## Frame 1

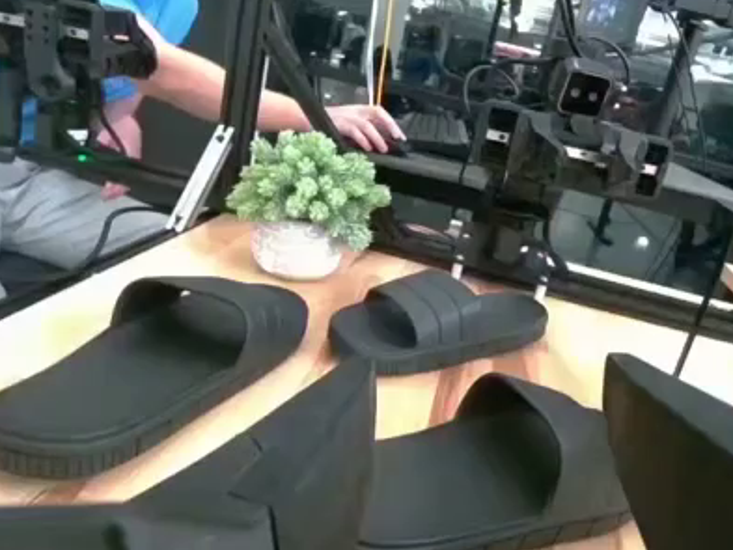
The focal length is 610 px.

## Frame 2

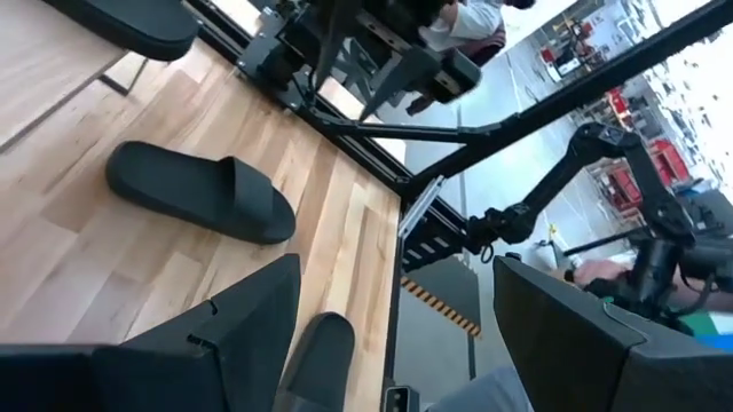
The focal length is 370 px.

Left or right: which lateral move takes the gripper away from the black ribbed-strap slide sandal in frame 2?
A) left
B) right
B
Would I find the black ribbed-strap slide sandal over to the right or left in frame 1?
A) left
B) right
B
